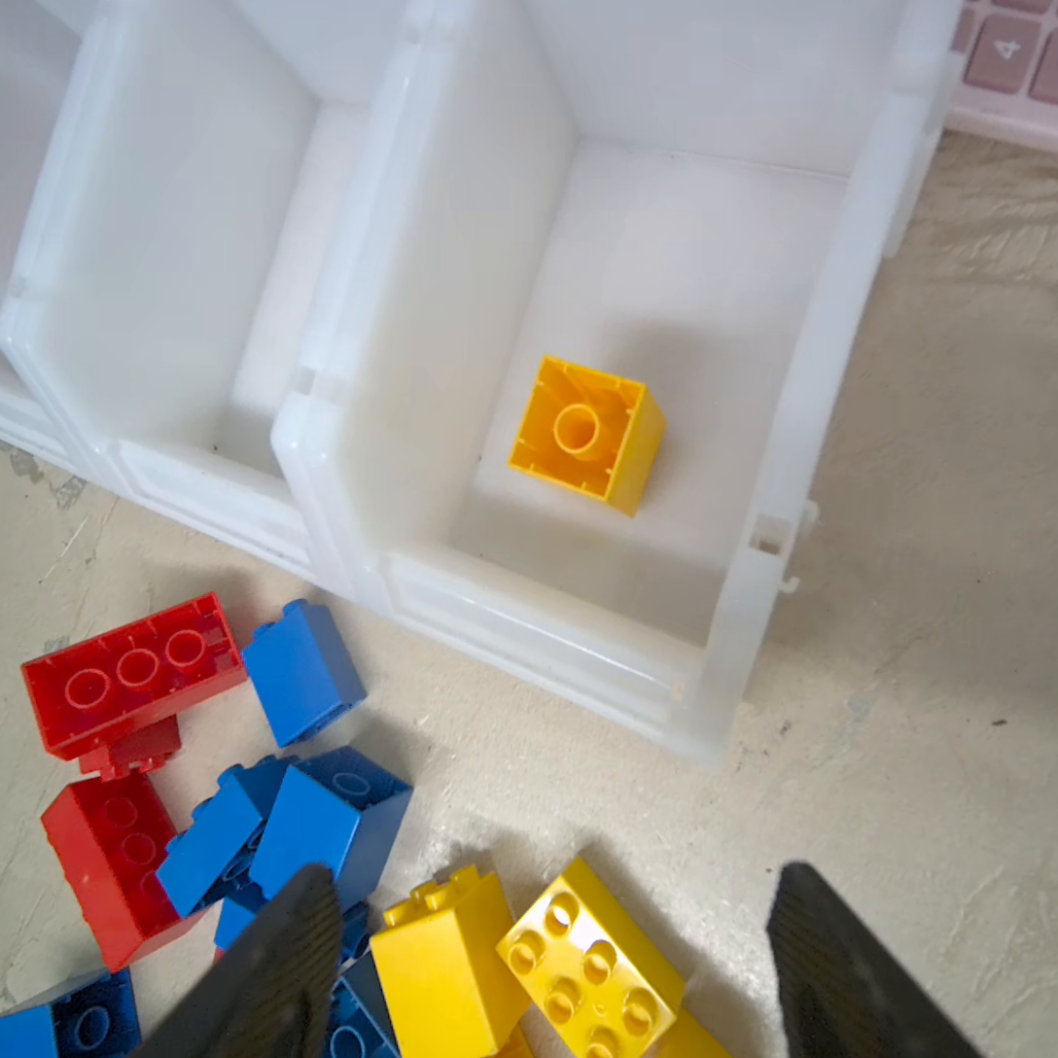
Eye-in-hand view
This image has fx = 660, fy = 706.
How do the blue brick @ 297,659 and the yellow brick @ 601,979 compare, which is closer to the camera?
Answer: The yellow brick, it seems.
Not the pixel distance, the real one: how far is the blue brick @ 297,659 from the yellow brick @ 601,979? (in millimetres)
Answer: They're about 142 mm apart.
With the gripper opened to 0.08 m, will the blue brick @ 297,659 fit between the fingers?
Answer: yes
